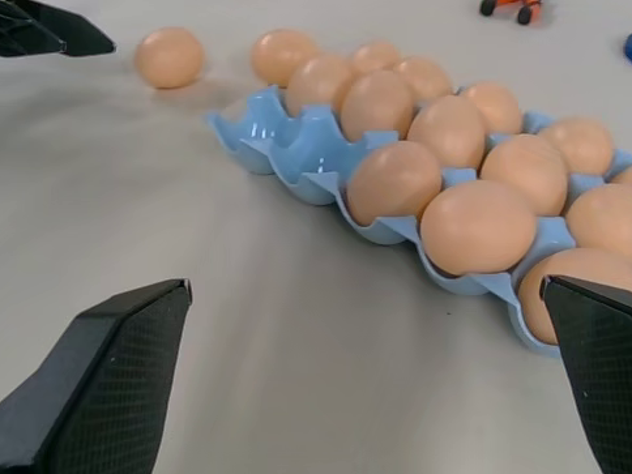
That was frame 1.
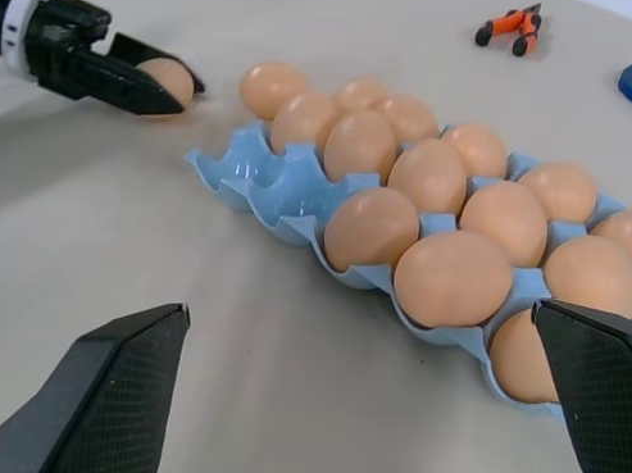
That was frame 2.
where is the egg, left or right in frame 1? Right
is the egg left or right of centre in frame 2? Right
